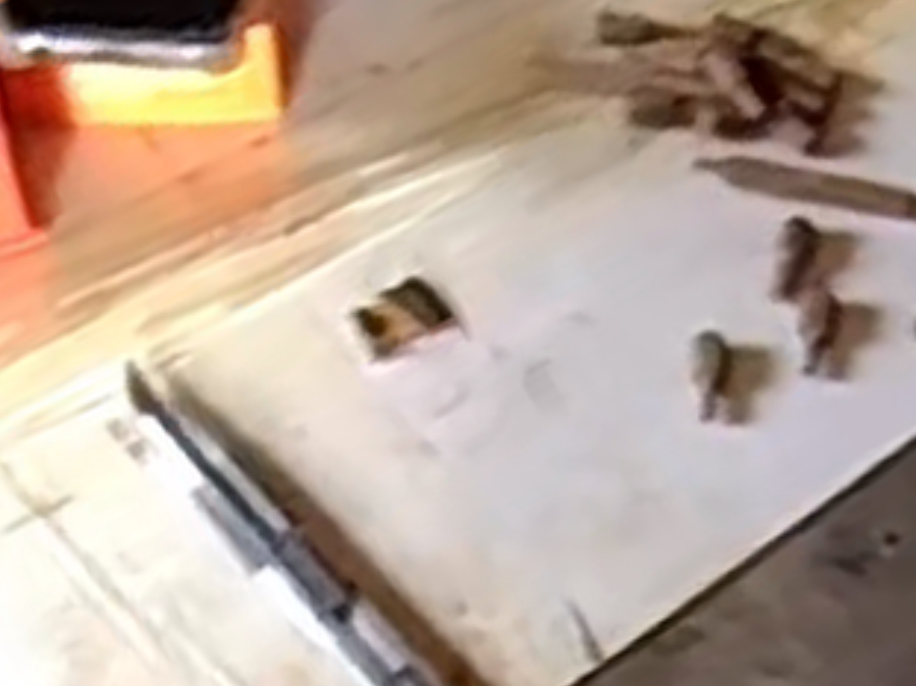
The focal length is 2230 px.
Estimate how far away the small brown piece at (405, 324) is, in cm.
68.2
